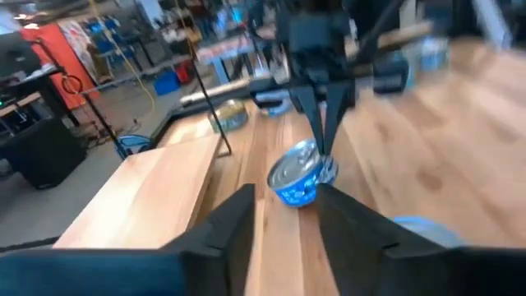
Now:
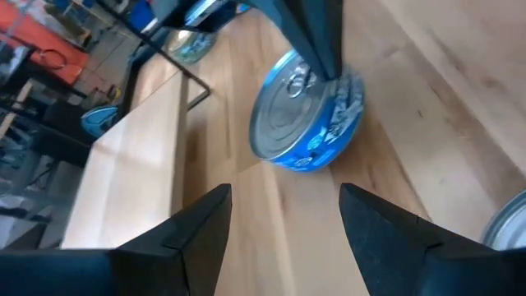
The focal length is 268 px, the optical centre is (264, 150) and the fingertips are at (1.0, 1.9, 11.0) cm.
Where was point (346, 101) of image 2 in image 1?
[328, 168]
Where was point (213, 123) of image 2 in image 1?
[227, 173]
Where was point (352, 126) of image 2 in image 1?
[329, 181]
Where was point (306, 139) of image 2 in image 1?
[305, 179]
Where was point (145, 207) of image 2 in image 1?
[171, 206]
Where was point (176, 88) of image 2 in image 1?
[214, 141]
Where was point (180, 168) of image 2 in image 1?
[205, 188]
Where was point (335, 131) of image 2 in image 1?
[320, 180]
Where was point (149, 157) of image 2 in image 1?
[181, 178]
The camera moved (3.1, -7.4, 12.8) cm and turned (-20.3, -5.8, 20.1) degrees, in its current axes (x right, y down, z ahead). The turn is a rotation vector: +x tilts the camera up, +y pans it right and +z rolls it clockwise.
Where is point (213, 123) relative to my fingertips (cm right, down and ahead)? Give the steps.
In image 1: (227, 173)
Lens distortion: small
With the camera's turn undone = (227, 173) rotated by (20.3, 5.8, -20.1) degrees = (247, 85)
Disparity in y = 85 - 123 = -38 px
Pixels from centre = 85 - 150 = -65 px
Depth = (focal length × move down - pixels from centre × move ahead) / disparity = (268 × (-7.4) - (-65) × 12.8) / (-38) = (-1983.2 - (-832)) / (-38) = -1151.2 / (-38) = 30.3 cm
Right of the camera = (x - centre x) × depth / focal length = (213 - 264) × 30.3 / 268 = -5.8 cm
Down from the camera = (y - centre y) × depth / focal length = (123 - 150) × 30.3 / 268 = -3.1 cm
Offset = (right, down, depth) - fingertips = (-5.8, -3.1, 30.3) - (1.0, 1.9, 11.0) = (-6.8, -5.0, 19.3) cm
If I closed now, would that point be between the fingertips? no
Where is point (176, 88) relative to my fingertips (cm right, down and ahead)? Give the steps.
In image 1: (214, 141)
Lens distortion: small
With the camera's turn undone = (214, 141) rotated by (20.3, 5.8, -20.1) degrees = (222, 58)
Disparity in x = 222 - 176 = 46 px
Pixels from centre = 222 - 264 = -42 px
Depth = (focal length × move right - pixels from centre × move ahead) / disparity = (268 × 3.1 - (-42) × 12.8) / 46 = (830.8 - (-537.6)) / 46 = 1368.4 / 46 = 29.7 cm
Right of the camera ≈ -9.9 cm
Down from the camera ≈ -7.0 cm
Offset = (right, down, depth) - fingertips = (-9.9, -7.0, 29.7) - (1.0, 1.9, 11.0) = (-10.9, -8.9, 18.7) cm
If I closed now, would that point be between the fingertips? no
